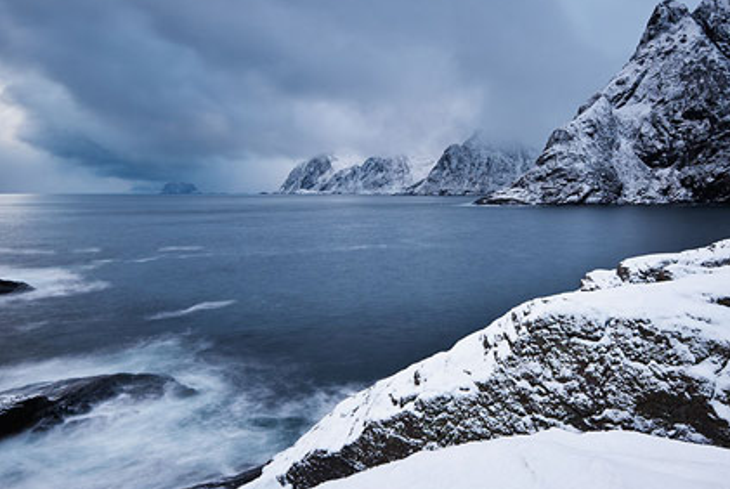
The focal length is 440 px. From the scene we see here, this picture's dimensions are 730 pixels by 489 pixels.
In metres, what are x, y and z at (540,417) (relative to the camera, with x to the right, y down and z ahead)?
(2.59, 2.46, 6.14)

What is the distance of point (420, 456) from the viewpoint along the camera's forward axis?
15.1 ft

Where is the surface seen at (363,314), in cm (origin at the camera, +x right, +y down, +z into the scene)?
(26, 350, 2298)

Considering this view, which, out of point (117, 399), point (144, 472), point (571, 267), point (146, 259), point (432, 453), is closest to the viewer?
point (432, 453)

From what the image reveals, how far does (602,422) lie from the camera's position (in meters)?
5.68

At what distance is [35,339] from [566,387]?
22.4 m

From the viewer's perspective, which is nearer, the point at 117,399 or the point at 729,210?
the point at 117,399

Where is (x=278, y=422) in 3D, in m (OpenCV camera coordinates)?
(-2.20, 4.92, 13.17)

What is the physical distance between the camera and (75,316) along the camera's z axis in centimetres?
2471

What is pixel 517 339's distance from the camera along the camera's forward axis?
6.68m

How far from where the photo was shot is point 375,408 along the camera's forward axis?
7.40 m

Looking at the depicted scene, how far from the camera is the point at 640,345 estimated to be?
567 cm

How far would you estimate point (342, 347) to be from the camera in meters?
18.6

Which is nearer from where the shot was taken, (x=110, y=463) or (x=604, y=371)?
(x=604, y=371)

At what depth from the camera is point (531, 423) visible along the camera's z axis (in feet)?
20.2

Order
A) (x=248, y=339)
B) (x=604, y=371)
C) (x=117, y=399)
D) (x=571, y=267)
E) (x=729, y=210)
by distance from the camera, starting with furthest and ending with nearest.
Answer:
1. (x=729, y=210)
2. (x=571, y=267)
3. (x=248, y=339)
4. (x=117, y=399)
5. (x=604, y=371)

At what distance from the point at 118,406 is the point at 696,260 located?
16455 millimetres

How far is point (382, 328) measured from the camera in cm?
2069

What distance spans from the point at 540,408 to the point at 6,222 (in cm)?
10270

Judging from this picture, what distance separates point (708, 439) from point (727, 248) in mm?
8034

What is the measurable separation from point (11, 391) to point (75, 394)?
220 centimetres

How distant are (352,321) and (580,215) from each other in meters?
59.5

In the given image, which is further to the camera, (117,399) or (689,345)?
(117,399)
